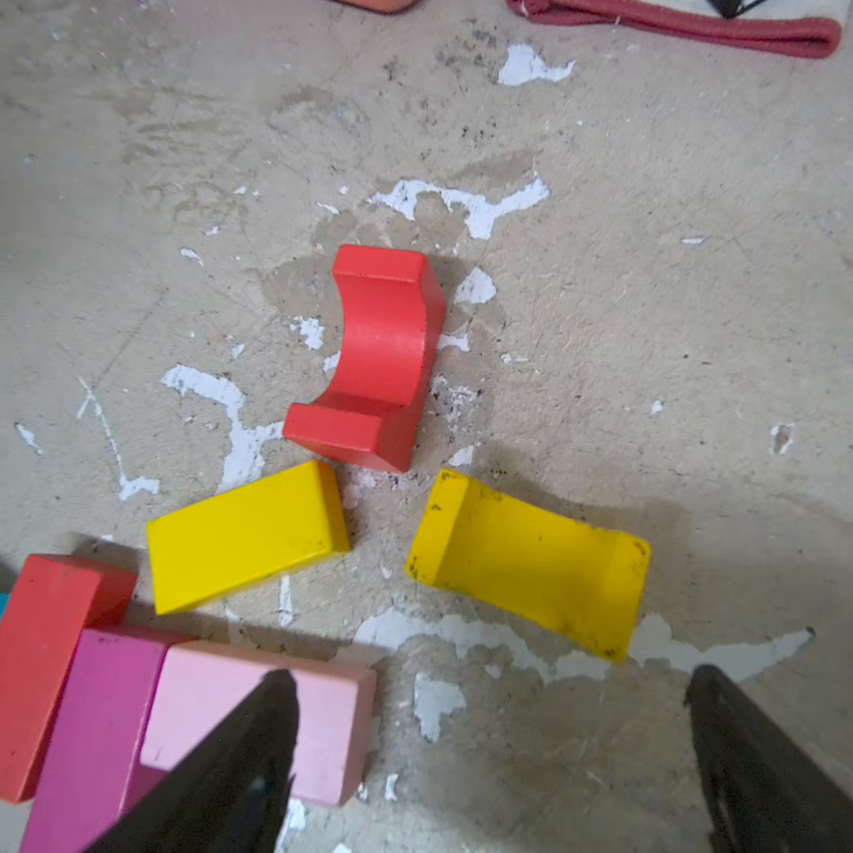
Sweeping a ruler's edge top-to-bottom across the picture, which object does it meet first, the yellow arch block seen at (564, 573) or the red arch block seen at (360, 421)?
the red arch block
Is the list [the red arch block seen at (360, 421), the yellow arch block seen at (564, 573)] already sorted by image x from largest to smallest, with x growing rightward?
no
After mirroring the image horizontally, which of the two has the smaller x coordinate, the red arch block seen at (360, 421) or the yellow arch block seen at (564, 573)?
the yellow arch block
